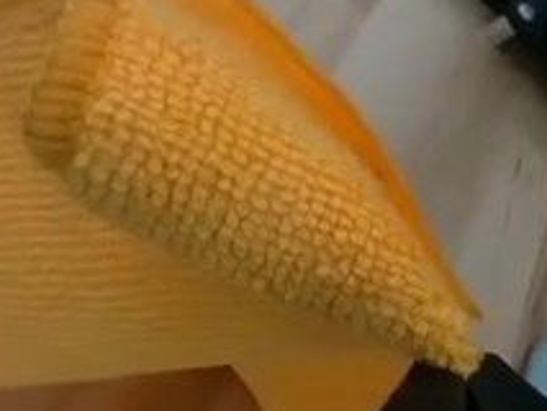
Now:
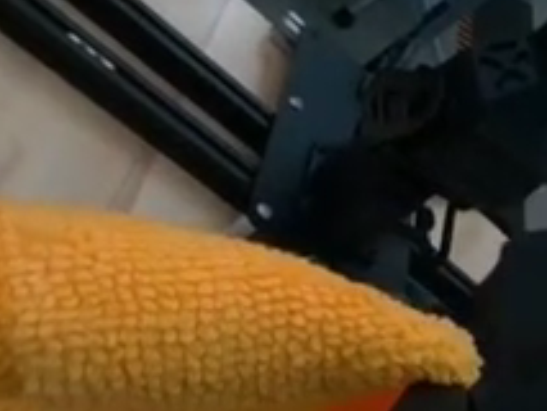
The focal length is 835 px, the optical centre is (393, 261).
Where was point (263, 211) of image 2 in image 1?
[524, 12]
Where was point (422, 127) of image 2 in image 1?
out of view
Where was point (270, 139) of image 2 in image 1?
out of view
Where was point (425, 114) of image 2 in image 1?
out of view
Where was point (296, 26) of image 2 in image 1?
out of view
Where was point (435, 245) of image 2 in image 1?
out of view
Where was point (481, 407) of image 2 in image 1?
on the gripper
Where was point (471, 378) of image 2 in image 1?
on the gripper
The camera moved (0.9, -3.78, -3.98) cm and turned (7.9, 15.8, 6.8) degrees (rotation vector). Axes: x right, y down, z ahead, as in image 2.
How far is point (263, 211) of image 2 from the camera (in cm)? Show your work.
In image 1: (524, 12)
Lens distortion: small
With the camera's turn undone = (524, 12) rotated by (-7.9, -15.8, -6.8) degrees = (269, 134)
Parallax in y = 134 − 211 = -77 px
Pixels from centre = 134 − 261 = -127 px
Depth = (focal length × move down − pixels from centre × move ahead) / parallax = (835 × (-3.78) − (-127) × (-3.98)) / (-77) = (-3156.3 − 505.46) / (-77) = -3661.76 / (-77) = 47.6 cm
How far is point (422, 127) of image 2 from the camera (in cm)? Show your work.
In image 1: out of view, so can't triangulate
Estimated depth ≈ 43.1 cm
